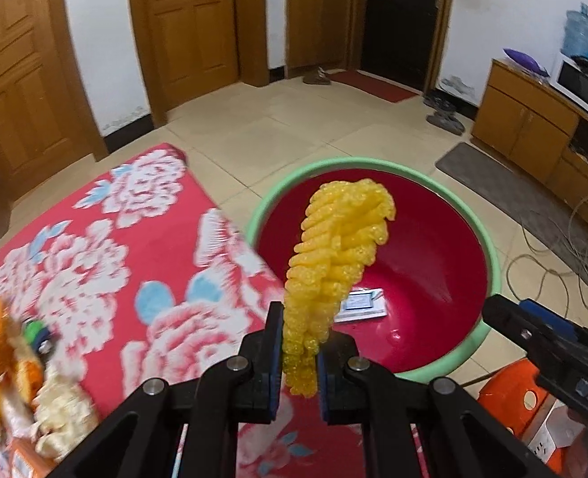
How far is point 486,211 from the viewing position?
103.1 centimetres

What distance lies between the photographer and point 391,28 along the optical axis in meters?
1.832

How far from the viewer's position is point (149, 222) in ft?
0.790

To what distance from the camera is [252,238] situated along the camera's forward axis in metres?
0.252

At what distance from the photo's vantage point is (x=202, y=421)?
0.050 metres

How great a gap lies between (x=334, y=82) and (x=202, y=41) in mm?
1132

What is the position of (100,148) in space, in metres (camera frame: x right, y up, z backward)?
(-1.210, 0.558, -1.334)

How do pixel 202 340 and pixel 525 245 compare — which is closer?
pixel 202 340

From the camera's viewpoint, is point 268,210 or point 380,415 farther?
point 268,210

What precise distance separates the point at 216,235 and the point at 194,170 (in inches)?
45.01

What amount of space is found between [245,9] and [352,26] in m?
1.043

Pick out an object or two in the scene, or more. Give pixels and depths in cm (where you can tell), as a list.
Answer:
- floral-clothed counter (126, 266): 20.8 cm
- red basin (491, 253): 21.0 cm
- yellow foam net (337, 257)

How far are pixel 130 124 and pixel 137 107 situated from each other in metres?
0.115

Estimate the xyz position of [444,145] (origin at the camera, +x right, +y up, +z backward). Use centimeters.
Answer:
(88.8, 55.4, -138.6)

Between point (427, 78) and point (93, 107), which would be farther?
point (427, 78)

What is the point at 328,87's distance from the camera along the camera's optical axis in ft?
6.380

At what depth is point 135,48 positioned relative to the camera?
43.85 inches

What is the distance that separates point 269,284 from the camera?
0.197 metres
